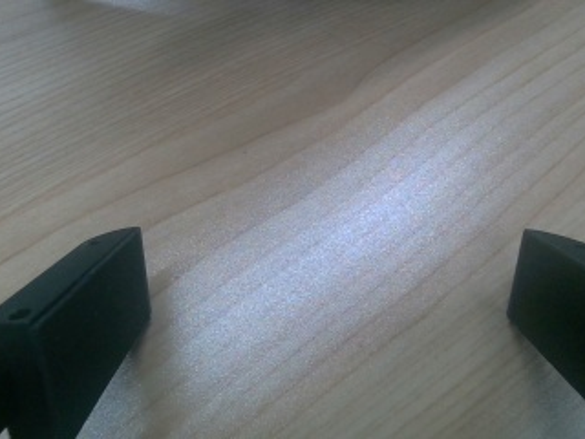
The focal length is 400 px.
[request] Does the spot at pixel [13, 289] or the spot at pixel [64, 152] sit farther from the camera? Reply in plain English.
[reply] That's the spot at pixel [64, 152].
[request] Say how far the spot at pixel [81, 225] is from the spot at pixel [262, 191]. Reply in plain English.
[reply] My estimate is 2.5 inches.
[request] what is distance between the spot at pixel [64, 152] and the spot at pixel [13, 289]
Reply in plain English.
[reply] That's roughly 2.1 inches.
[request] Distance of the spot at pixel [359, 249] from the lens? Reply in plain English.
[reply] The depth is 5.2 inches.
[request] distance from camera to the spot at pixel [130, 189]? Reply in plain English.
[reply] Looks like 5.7 inches.
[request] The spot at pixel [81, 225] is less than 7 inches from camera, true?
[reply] yes
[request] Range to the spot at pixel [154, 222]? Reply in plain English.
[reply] Close to 5.4 inches.
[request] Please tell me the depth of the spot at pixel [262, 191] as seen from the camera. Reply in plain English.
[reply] Estimated at 5.7 inches.
